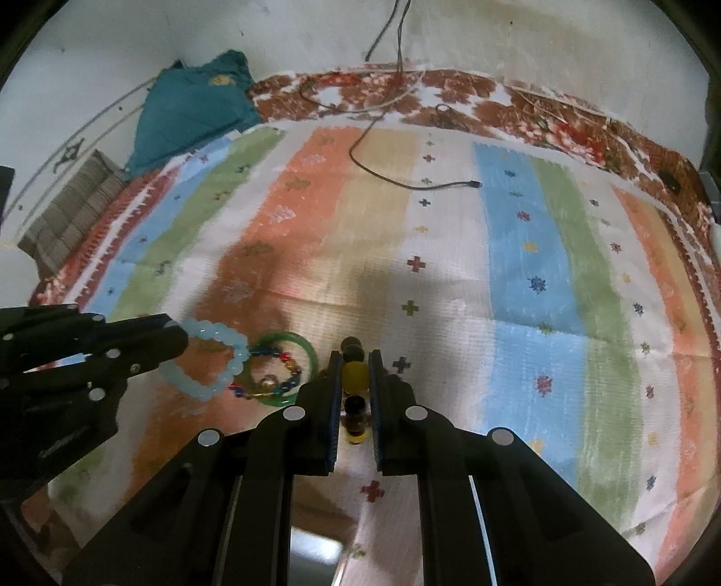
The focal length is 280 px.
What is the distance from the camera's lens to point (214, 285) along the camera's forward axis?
0.298 meters

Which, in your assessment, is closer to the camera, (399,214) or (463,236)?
(463,236)

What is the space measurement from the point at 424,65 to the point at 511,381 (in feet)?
2.756

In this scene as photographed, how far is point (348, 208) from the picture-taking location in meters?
0.352

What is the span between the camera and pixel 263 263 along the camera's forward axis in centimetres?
31.1

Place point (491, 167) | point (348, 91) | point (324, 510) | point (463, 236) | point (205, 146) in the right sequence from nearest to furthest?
point (324, 510), point (463, 236), point (491, 167), point (205, 146), point (348, 91)

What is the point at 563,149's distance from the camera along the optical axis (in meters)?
0.446

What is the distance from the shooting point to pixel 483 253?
0.966ft

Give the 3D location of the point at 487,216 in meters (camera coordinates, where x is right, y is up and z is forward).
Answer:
(0.169, 0.104, 0.328)

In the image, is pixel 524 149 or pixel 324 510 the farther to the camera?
pixel 524 149

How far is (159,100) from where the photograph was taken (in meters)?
0.558

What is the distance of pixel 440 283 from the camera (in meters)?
0.276

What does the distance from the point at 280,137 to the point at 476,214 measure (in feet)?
1.377

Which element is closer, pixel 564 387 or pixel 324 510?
pixel 324 510

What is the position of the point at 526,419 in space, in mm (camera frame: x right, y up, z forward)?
(147, -109, 193)

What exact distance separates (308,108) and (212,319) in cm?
58.8

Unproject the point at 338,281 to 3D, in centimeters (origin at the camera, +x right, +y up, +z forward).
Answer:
(-2.2, 1.4, 29.0)

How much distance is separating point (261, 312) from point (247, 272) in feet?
0.199

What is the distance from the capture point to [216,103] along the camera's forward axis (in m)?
0.547

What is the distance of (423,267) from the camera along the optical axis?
0.290 metres

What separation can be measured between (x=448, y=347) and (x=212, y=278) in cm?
27.4

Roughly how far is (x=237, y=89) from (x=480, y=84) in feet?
2.285

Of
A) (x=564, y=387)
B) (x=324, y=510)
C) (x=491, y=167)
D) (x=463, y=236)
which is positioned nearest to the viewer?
(x=324, y=510)
